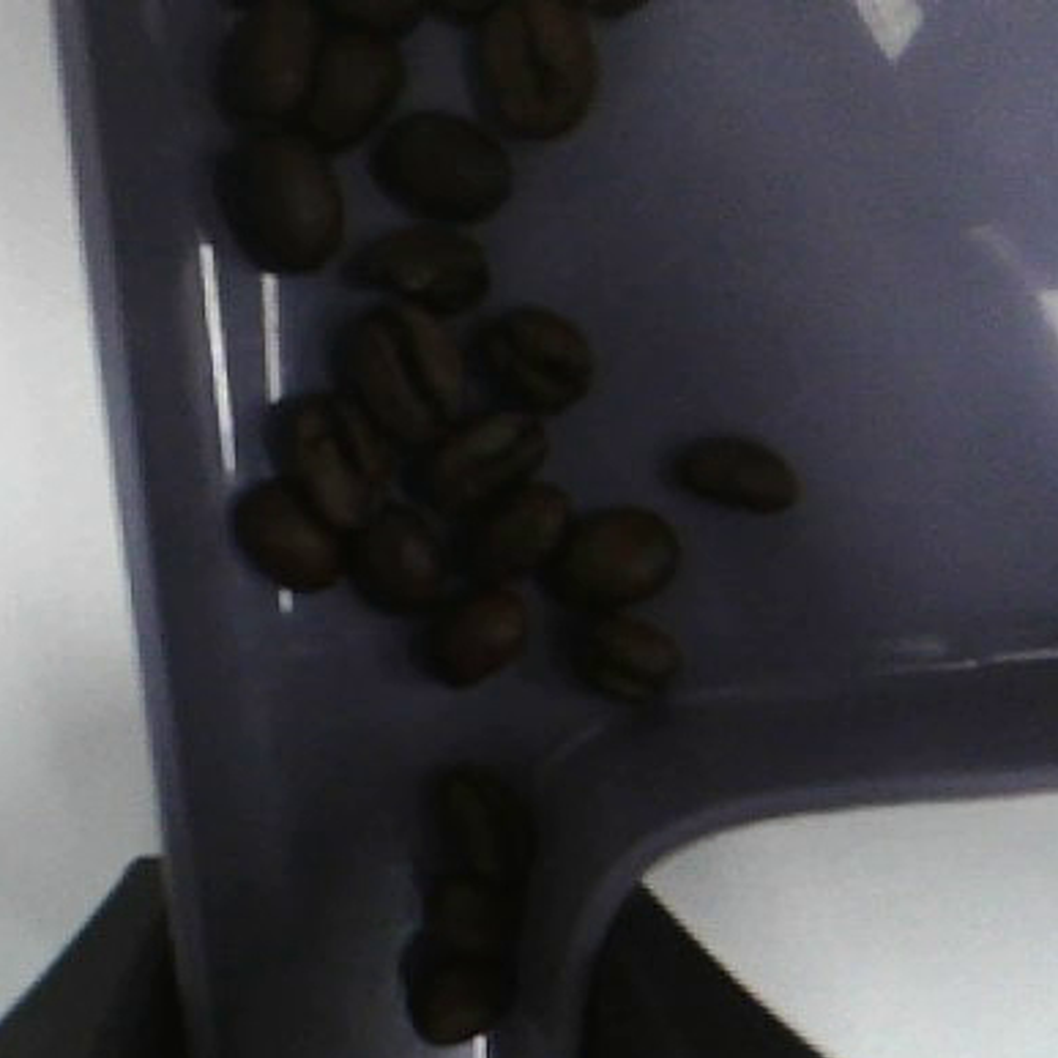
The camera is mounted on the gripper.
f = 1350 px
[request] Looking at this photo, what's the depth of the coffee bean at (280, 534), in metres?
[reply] Depth: 0.120 m.
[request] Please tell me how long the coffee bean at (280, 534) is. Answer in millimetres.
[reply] About 11 mm.
